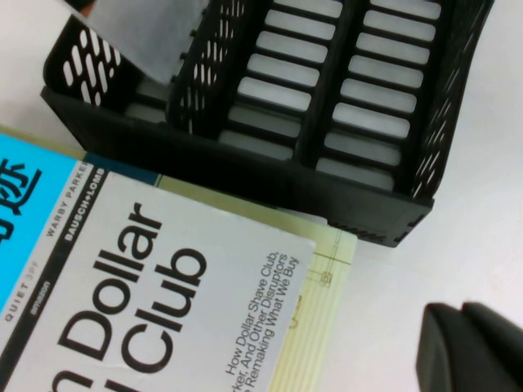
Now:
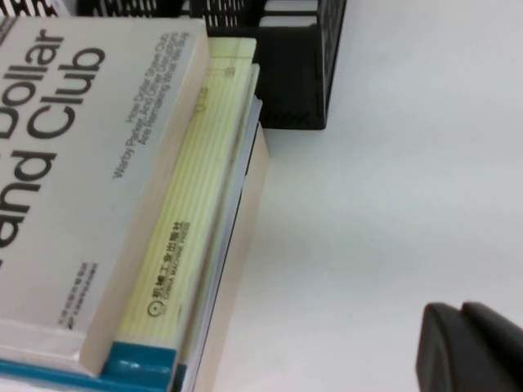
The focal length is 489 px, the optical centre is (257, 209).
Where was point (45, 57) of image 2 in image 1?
[140, 248]
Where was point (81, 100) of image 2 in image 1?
[179, 326]
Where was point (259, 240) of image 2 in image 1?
hidden
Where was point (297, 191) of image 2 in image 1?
[347, 320]
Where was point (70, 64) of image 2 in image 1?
[168, 266]
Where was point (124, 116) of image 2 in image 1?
[225, 364]
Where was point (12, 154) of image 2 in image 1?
[106, 385]
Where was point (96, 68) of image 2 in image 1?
[196, 281]
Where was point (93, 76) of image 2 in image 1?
[193, 293]
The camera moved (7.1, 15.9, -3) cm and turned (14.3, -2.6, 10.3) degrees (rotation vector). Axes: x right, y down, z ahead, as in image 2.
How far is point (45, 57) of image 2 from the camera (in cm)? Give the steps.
Same point in image 1: (140, 248)
Lens distortion: small
With the camera's turn undone = (140, 248) rotated by (-14.3, 2.6, -10.3) degrees = (178, 394)
Disparity in y = 394 - 57 = 337 px
Pixels from centre = 394 - 209 = 185 px
Depth = (focal length × move down - pixels from centre × move ahead) / disparity = (489 × 15.9 - 185 × (-3)) / 337 = (7775.1 - (-555)) / 337 = 8330.1 / 337 = 24.7 cm
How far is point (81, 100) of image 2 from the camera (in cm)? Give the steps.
Same point in image 1: (179, 326)
Lens distortion: small
With the camera's turn undone = (179, 326) rotated by (-14.3, 2.6, -10.3) degrees = (231, 476)
Disparity in y = 476 - 100 = 376 px
Pixels from centre = 476 - 209 = 267 px
Depth = (focal length × move down - pixels from centre × move ahead) / disparity = (489 × 15.9 - 267 × (-3)) / 376 = (7775.1 - (-801)) / 376 = 8576.1 / 376 = 22.8 cm
